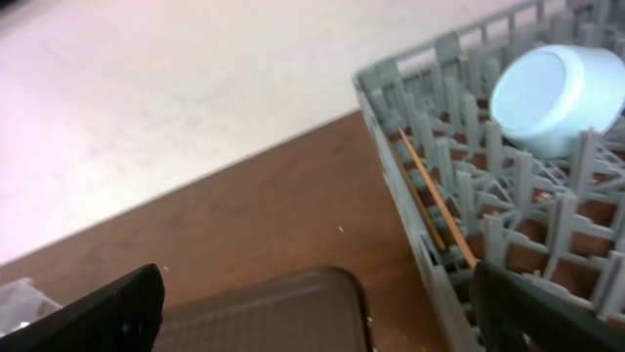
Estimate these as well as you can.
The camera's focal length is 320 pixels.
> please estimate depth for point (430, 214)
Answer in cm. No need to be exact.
36 cm.
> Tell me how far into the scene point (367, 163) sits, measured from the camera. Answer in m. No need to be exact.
0.49 m.
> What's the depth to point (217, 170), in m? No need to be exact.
0.65 m.
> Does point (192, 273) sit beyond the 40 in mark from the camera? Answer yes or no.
No.
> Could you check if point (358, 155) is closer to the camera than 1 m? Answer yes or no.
Yes.
